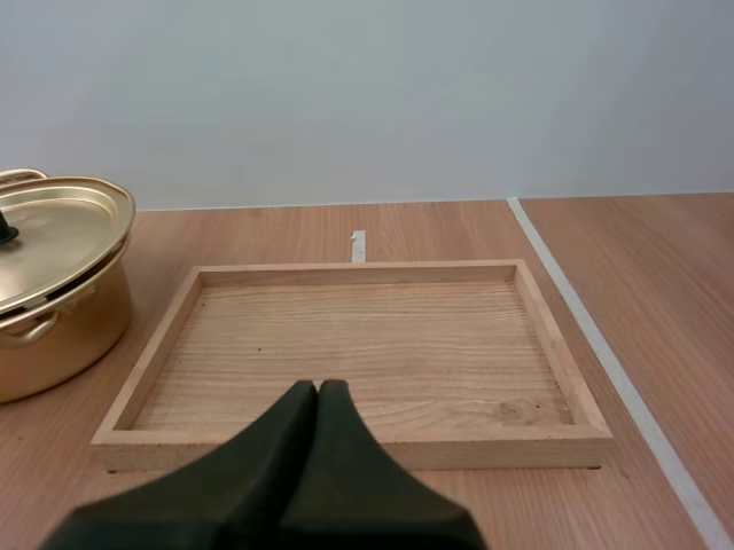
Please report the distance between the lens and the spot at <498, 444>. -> Approx. 21.9 cm.
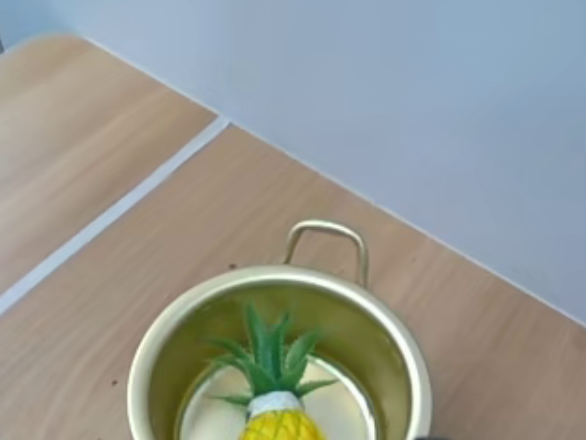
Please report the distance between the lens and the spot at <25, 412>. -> Approx. 45.2 cm.
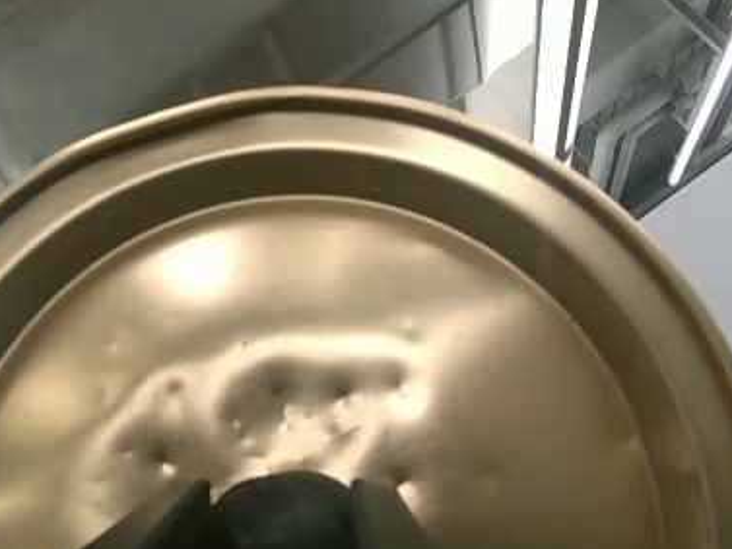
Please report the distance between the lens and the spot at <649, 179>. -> Approx. 362.9 cm.
